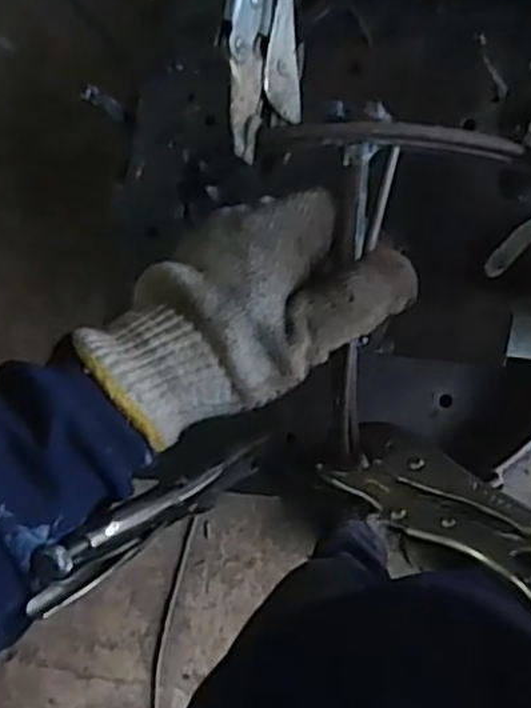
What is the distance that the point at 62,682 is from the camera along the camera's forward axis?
4.824 ft

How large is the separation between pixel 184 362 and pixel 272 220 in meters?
0.072

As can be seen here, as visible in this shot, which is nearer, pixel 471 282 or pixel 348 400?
pixel 348 400

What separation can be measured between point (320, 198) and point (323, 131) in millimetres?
30

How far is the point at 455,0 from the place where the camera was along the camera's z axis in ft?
1.554

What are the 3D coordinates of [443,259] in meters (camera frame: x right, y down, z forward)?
(0.106, -0.055, 0.444)

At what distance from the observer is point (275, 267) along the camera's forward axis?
325 millimetres

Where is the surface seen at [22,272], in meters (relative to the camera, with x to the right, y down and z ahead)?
(-0.489, -0.159, 1.650)

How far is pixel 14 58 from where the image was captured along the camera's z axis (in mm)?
1592

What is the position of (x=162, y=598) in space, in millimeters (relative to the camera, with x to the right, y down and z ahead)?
(-186, 456, 1410)

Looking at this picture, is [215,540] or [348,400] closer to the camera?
[348,400]

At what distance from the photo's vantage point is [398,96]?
0.459m

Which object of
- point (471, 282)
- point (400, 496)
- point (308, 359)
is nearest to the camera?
point (308, 359)

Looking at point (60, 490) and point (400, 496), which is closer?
point (60, 490)

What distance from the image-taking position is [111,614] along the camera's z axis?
1.441m

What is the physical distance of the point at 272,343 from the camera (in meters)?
0.317

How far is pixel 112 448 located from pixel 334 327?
4.01 inches

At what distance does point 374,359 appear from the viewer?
45.5cm

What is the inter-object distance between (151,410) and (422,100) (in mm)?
267

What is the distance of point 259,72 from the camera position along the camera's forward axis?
365 mm

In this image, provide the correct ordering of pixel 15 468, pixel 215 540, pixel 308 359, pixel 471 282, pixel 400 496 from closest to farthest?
pixel 15 468 < pixel 308 359 < pixel 400 496 < pixel 471 282 < pixel 215 540

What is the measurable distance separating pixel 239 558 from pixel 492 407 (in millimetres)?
1020

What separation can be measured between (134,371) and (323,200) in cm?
11.3
